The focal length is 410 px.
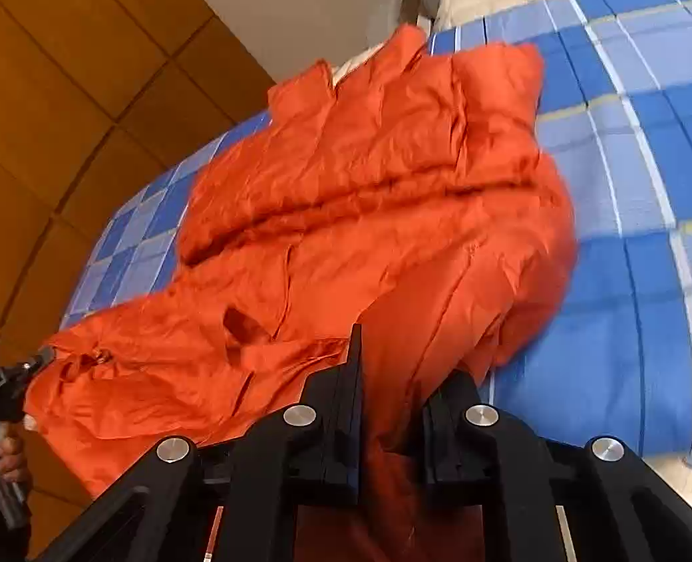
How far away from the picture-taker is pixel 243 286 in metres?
0.379

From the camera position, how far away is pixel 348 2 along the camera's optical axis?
135.3cm

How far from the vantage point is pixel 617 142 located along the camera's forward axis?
0.265m

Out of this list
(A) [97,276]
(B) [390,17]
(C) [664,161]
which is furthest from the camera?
(A) [97,276]

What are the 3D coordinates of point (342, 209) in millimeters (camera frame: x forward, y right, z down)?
(346, -3, -61)

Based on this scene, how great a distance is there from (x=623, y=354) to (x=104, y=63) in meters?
1.576

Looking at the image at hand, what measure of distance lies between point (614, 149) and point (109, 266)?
37.90 inches

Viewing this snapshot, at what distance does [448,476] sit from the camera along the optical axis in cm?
6.9

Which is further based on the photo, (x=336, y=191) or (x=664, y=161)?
(x=336, y=191)

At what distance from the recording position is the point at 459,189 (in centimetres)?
28.7

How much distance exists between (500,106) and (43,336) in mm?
1254

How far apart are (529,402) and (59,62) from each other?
1.514 meters

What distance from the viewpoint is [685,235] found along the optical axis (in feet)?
0.659

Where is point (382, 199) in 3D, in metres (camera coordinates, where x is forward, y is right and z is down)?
(0.325, 0.029, -0.065)

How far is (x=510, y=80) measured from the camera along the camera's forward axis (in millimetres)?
314

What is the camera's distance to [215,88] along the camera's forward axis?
151.3cm

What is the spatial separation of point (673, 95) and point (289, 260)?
1.247 ft

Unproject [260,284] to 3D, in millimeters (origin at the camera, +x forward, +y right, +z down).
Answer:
(366, -77, 4)

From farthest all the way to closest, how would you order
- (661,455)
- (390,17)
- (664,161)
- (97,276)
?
(97,276) → (390,17) → (664,161) → (661,455)

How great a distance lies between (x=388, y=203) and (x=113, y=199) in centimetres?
118.4

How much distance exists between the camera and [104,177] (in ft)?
3.774

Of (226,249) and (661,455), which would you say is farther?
(226,249)

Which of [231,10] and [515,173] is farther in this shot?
[231,10]
